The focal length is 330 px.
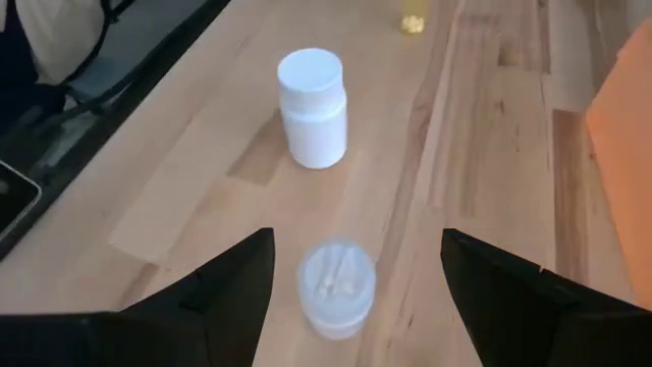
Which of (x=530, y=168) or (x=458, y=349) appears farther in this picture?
(x=530, y=168)

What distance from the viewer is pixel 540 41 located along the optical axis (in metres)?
0.296

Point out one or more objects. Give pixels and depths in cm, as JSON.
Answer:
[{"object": "bottle", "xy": [334, 287], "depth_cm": 12.6}]

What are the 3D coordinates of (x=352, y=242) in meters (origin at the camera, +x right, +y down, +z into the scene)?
(0.013, 0.035, 0.200)

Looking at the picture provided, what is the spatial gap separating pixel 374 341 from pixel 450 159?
0.130 m

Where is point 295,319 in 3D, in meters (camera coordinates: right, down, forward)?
(-0.019, 0.073, 0.177)

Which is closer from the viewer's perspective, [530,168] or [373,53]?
[530,168]

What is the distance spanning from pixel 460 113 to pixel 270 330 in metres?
0.202

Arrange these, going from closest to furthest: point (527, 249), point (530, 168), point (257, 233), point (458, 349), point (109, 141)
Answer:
point (257, 233), point (458, 349), point (527, 249), point (530, 168), point (109, 141)

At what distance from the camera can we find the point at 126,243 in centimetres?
20.3

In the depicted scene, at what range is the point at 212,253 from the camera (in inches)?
7.79

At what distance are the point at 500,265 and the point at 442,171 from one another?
156mm

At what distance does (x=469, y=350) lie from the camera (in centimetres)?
16.7

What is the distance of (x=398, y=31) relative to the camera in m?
0.310

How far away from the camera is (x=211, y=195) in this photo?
220 millimetres

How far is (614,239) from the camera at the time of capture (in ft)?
0.642

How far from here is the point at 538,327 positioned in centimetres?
6.3

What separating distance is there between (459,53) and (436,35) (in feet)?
0.104
